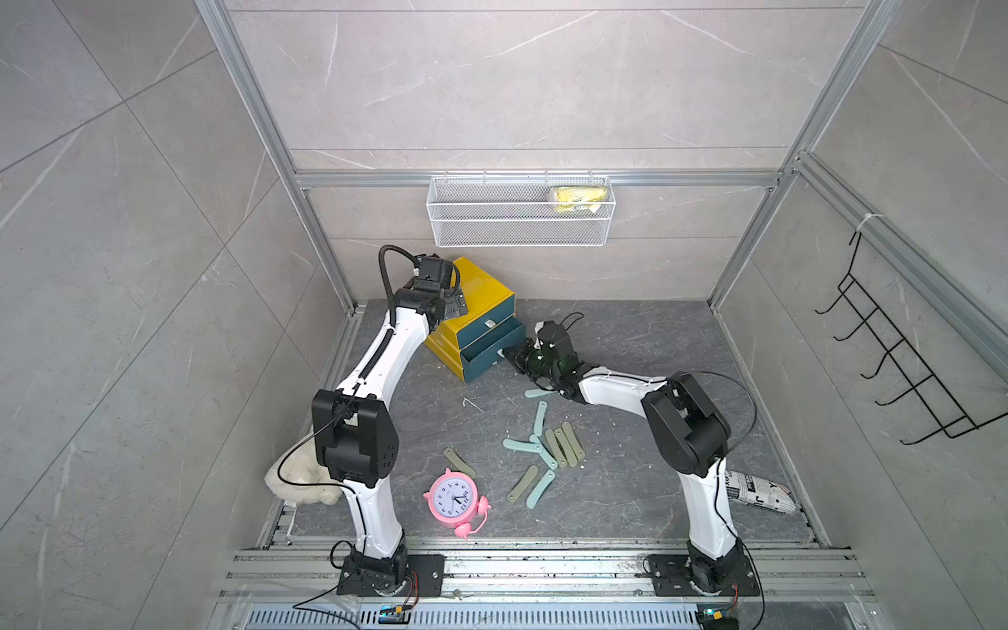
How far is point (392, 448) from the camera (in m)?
0.541
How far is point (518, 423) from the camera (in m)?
0.964
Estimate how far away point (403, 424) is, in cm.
96.5
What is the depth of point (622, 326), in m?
1.175
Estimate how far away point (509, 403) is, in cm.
100.4
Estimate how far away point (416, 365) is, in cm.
108.1
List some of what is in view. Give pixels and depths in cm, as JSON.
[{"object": "pink alarm clock", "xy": [454, 498], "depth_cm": 82.2}, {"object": "mint knife diagonal", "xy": [548, 460], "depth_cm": 89.7}, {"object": "white wire mesh basket", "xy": [548, 211], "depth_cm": 91.2}, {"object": "mint knife", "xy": [533, 499], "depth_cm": 84.4}, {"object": "yellow sponge in basket", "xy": [568, 199], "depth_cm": 86.5}, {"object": "mint knife vertical", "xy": [539, 421], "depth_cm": 96.0}]
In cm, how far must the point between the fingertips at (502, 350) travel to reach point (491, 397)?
13.6
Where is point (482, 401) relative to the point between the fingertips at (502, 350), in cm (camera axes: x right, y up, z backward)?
-5.2, -13.4, -3.8
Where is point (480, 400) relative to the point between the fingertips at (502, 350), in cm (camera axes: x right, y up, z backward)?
-5.9, -13.3, -3.8
